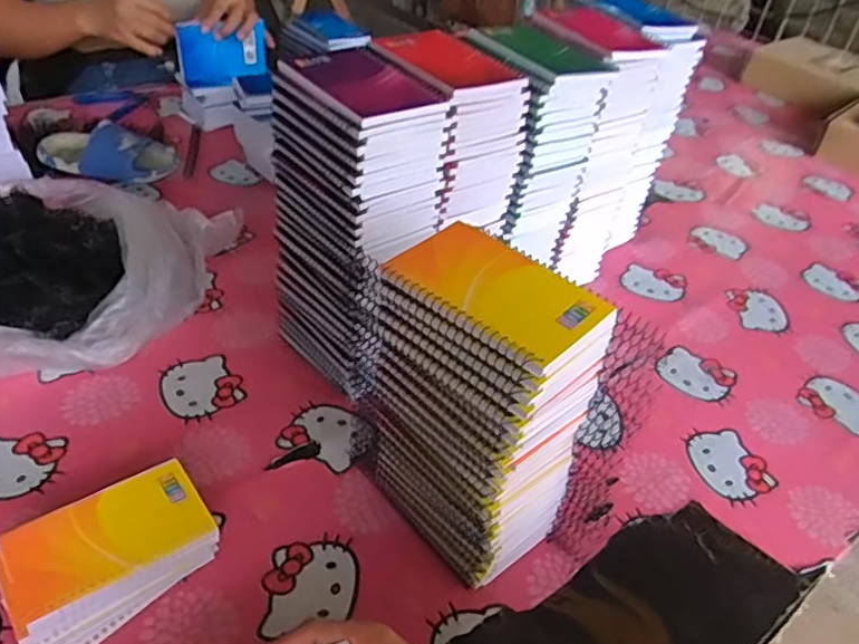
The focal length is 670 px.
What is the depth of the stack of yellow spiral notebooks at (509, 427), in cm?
49.7
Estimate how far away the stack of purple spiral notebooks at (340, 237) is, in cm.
62.1
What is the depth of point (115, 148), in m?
0.856
